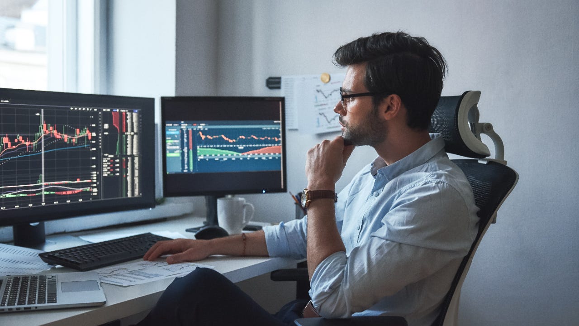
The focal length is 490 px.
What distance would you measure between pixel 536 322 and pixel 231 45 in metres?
1.71

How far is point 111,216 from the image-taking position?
74.0 inches

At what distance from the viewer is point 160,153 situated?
193 centimetres

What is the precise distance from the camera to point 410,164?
1.25 meters

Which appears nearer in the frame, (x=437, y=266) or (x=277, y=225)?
(x=437, y=266)

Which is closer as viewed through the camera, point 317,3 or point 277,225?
point 277,225

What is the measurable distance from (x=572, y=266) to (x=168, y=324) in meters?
1.30

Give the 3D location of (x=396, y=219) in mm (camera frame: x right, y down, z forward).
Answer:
(230, 120, 1059)

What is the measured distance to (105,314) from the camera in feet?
3.22

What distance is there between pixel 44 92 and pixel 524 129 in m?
1.53

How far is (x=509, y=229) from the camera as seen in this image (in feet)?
5.66

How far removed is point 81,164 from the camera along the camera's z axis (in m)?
1.54

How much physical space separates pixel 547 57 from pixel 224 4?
1448mm

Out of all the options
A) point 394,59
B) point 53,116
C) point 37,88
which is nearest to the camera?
point 394,59

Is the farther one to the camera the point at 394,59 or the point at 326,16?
the point at 326,16

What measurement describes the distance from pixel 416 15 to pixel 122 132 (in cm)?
116

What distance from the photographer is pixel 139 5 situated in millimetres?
2203

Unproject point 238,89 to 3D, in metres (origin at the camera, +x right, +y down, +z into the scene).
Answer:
(-0.24, -0.35, 2.36)

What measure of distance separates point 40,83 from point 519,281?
2015 mm

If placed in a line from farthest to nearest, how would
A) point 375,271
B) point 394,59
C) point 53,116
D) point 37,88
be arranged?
1. point 37,88
2. point 53,116
3. point 394,59
4. point 375,271

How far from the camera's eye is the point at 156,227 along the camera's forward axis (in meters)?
1.91

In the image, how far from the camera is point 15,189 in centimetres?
138

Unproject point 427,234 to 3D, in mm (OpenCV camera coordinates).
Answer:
(287, 148, 1030)
